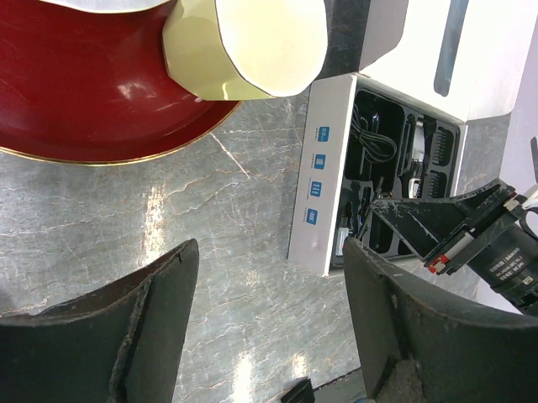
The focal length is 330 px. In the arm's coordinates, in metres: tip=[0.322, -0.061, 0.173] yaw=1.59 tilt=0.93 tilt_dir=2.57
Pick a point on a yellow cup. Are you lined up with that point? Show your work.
Yellow cup: at (232, 49)
Going straight down, the gripper lands at: (155, 200)
Offset right in the picture ≈ 0.008 m
Offset up in the picture ≈ 0.095 m
Picture right, in the arm's axes = (cos(yaw), sin(yaw)) = (cos(1.59), sin(1.59)) = (-0.019, 1.000)
Picture up, in the arm's axes = (-sin(yaw), cos(yaw)) = (-1.000, -0.019)
Move = offset right × picture right + offset up × picture up = 0.008 × (-0.019, 1.000) + 0.095 × (-1.000, -0.019) = (-0.095, 0.006) m
Goal = tip + move = (0.322, -0.061) + (-0.095, 0.006) = (0.227, -0.055) m
Length of the move = √((-0.095)² + 0.006²) = 0.095 m
Lined up (within 0.02 m)? 0.095 ≥ 0.02, so no
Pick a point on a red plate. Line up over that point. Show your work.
Red plate: at (88, 92)
Going straight down, the gripper lands at: (155, 200)
Offset right in the picture ≈ -0.046 m
Offset up in the picture ≈ 0.084 m
Picture right, in the arm's axes = (cos(yaw), sin(yaw)) = (cos(1.59), sin(1.59)) = (-0.019, 1.000)
Picture up, in the arm's axes = (-sin(yaw), cos(yaw)) = (-1.000, -0.019)
Move = offset right × picture right + offset up × picture up = -0.046 × (-0.019, 1.000) + 0.084 × (-1.000, -0.019) = (-0.083, -0.048) m
Goal = tip + move = (0.322, -0.061) + (-0.083, -0.048) = (0.239, -0.109) m
Length of the move = √((-0.083)² + (-0.048)²) = 0.096 m
Lined up to begin with (within 0.02 m)? 0.096 ≥ 0.02, so no
